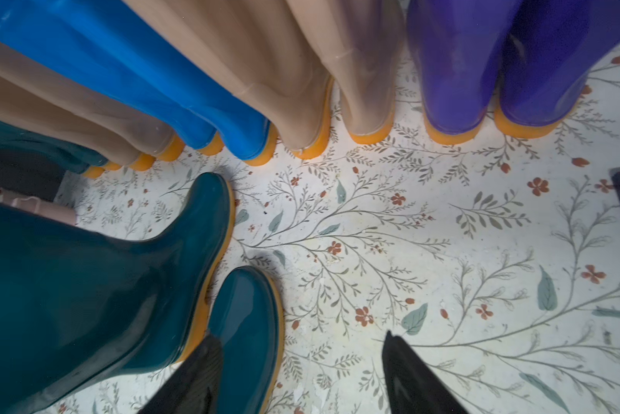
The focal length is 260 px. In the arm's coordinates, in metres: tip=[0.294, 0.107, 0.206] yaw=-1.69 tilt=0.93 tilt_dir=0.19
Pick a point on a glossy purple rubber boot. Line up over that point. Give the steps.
Glossy purple rubber boot: at (579, 14)
Going straight down, the gripper lands at: (379, 333)
Offset right in the picture ≈ 0.155 m
Offset up in the picture ≈ 0.169 m
Picture right, in the arm's axes = (cos(yaw), sin(yaw)) = (cos(-1.69), sin(-1.69)) = (-0.119, -0.993)
Picture up, in the arm's axes = (-sin(yaw), cos(yaw)) = (0.993, -0.119)
Move = offset right × picture right + offset up × picture up = 0.155 × (-0.119, -0.993) + 0.169 × (0.993, -0.119) = (0.149, -0.174) m
New position = tip + move = (0.294, 0.107) + (0.149, -0.174) = (0.443, -0.067) m
Distance to move = √(0.149² + (-0.174)²) = 0.229 m
Lined up before moving (within 0.02 m)? 0.229 ≥ 0.02, so no
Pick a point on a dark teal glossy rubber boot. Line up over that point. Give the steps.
Dark teal glossy rubber boot: at (72, 306)
Going straight down, the gripper lands at: (379, 333)
Offset right in the picture ≈ -0.221 m
Offset up in the picture ≈ 0.019 m
Picture right, in the arm's axes = (cos(yaw), sin(yaw)) = (cos(-1.69), sin(-1.69)) = (-0.119, -0.993)
Picture up, in the arm's axes = (-sin(yaw), cos(yaw)) = (0.993, -0.119)
Move = offset right × picture right + offset up × picture up = -0.221 × (-0.119, -0.993) + 0.019 × (0.993, -0.119) = (0.045, 0.217) m
New position = tip + move = (0.294, 0.107) + (0.045, 0.217) = (0.339, 0.324) m
Distance to move = √(0.045² + 0.217²) = 0.222 m
Lined up before moving (within 0.02 m)? 0.222 ≥ 0.02, so no
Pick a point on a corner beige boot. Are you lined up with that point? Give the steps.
Corner beige boot: at (226, 19)
Going straight down, the gripper lands at: (379, 333)
Offset right in the picture ≈ -0.062 m
Offset up in the picture ≈ 0.199 m
Picture right, in the arm's axes = (cos(yaw), sin(yaw)) = (cos(-1.69), sin(-1.69)) = (-0.119, -0.993)
Picture up, in the arm's axes = (-sin(yaw), cos(yaw)) = (0.993, -0.119)
Move = offset right × picture right + offset up × picture up = -0.062 × (-0.119, -0.993) + 0.199 × (0.993, -0.119) = (0.205, 0.038) m
New position = tip + move = (0.294, 0.107) + (0.205, 0.038) = (0.499, 0.145) m
Distance to move = √(0.205² + 0.038²) = 0.208 m
Lined up (within 0.02 m)? 0.208 ≥ 0.02, so no
